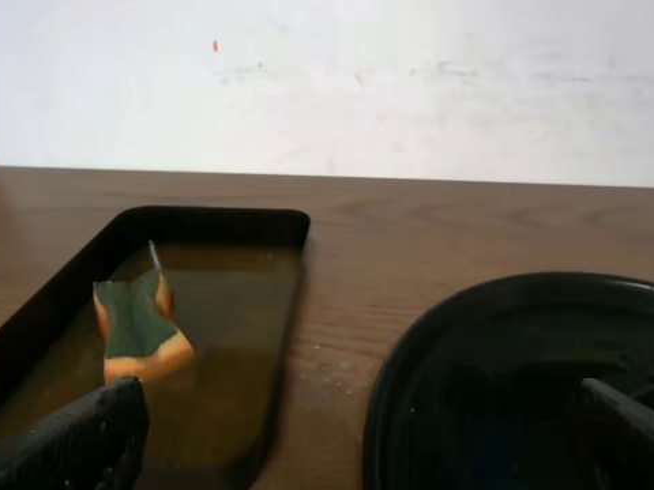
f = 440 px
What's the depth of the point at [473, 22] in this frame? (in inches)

19.6

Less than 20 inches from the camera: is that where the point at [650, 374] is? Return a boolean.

True

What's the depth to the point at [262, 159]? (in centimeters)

61.4

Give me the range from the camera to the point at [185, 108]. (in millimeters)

591

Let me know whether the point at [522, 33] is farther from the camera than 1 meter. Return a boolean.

False

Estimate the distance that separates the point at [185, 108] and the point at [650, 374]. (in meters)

0.575

